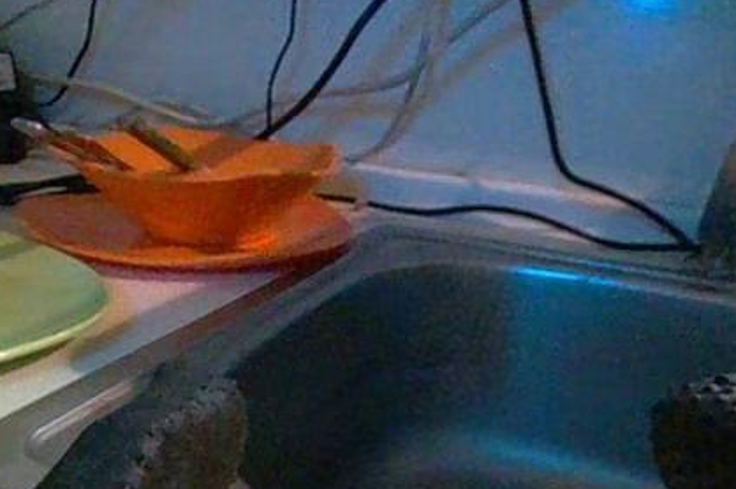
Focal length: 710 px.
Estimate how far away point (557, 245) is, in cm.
54.9
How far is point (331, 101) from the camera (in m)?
0.600
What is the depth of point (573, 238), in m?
0.563
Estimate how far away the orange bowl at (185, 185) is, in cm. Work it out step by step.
Real size ≈ 12.6 cm
Edges: (85, 175), (297, 198)
Apparent size = √((297 - 85)² + (198 - 175)²) = 213 px
Depth = focal length · real size / apparent size = 710 · 12.6 / 213 = 42.0 cm
